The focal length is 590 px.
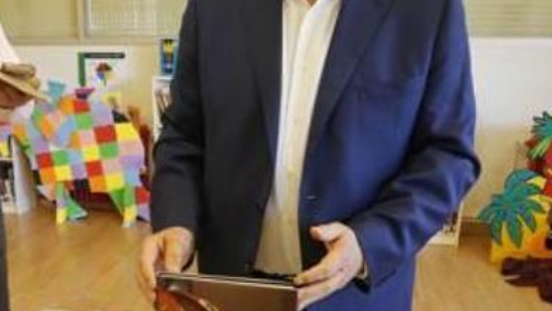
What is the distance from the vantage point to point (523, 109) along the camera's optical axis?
12.3ft

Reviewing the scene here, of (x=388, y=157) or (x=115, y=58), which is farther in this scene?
(x=115, y=58)

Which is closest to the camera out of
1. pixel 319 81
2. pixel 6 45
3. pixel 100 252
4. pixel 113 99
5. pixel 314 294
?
pixel 314 294

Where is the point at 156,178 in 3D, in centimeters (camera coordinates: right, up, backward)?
(-22, -4, -108)

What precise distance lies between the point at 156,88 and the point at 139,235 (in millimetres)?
921

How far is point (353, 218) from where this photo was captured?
100 cm

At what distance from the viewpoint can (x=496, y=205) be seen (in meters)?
3.37

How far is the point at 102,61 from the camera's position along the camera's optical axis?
3968 mm

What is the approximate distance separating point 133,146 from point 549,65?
8.33 feet

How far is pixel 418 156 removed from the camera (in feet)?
3.37

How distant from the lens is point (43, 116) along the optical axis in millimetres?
3687

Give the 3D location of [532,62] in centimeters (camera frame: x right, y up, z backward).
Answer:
(149, 55, -367)

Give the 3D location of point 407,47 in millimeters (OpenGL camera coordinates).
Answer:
(209, 176, -992)

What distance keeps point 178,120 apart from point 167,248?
292 millimetres

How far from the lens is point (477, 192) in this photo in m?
3.87

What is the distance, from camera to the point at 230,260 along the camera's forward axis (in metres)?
1.06

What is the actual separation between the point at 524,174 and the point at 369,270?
271cm

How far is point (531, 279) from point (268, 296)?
9.05 ft

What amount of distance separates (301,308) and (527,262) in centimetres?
268

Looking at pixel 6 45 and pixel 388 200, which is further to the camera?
pixel 6 45

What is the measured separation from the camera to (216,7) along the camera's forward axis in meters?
1.07

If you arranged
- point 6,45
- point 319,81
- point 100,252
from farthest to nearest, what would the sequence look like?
point 100,252
point 6,45
point 319,81
